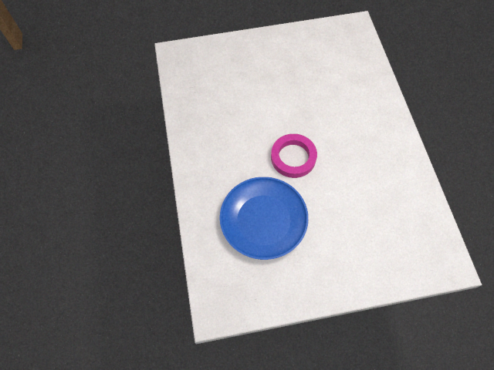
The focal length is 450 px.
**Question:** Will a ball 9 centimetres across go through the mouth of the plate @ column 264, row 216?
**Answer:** yes

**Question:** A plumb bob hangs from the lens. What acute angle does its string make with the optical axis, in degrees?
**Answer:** ~25 degrees

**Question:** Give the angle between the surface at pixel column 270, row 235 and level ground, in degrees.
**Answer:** ~0 degrees

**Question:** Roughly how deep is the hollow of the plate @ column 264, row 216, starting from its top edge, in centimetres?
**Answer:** ~2 centimetres

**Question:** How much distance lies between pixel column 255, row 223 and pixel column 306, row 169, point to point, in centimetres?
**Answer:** ~19 centimetres

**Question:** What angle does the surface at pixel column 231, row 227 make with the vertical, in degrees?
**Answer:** ~67 degrees

